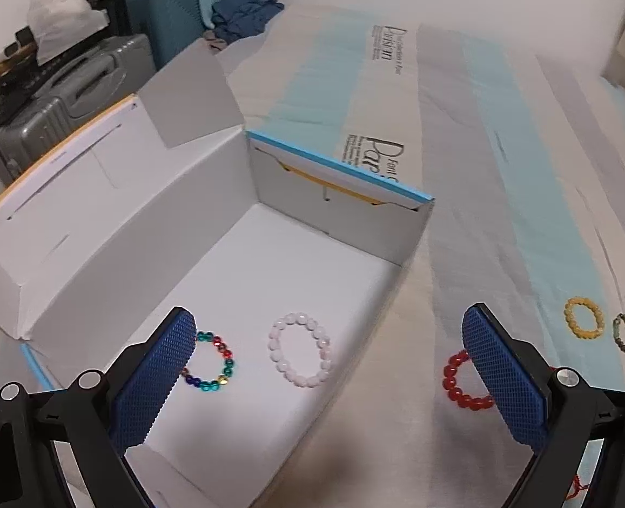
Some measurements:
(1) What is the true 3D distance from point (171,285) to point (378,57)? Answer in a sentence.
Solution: The actual distance between point (171,285) and point (378,57) is close to 759 mm.
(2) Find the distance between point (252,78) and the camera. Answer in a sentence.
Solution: Point (252,78) has a depth from the camera of 684 mm.
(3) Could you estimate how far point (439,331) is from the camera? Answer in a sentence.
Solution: Looking through the camera, point (439,331) is about 341 mm away.
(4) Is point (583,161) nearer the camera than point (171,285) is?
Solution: No
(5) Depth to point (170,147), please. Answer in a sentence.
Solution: The distance from the camera to point (170,147) comes out to 497 mm.
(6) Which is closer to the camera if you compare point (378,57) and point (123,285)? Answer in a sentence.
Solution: For point (378,57) versus point (123,285), closer to the camera is point (123,285).
